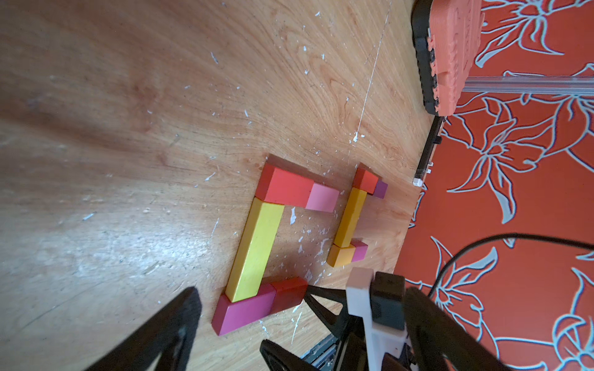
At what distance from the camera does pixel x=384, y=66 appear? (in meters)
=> 0.300
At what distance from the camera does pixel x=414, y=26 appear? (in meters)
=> 0.322
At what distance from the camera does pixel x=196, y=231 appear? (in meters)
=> 0.156
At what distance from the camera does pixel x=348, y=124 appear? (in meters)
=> 0.272
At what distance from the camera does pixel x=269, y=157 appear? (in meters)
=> 0.190
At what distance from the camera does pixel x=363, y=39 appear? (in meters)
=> 0.248
